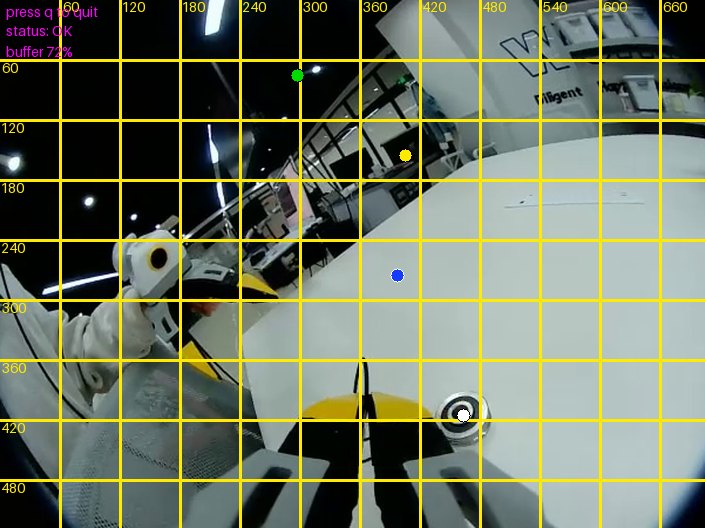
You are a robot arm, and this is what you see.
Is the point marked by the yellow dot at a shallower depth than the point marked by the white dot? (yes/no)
No
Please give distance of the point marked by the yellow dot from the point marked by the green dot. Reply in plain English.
The 3D distance between the point marked by the yellow dot and the point marked by the green dot comes to 2.11 m.
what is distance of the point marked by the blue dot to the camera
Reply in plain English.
The point marked by the blue dot sits 0.44 m from the camera.
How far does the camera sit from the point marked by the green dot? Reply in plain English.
In this image, the depth of the point marked by the green dot is roughly 2.93 m.
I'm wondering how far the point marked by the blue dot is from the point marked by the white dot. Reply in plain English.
A string stretched from the point marked by the white dot to the point marked by the blue dot would measure 0.31 m.
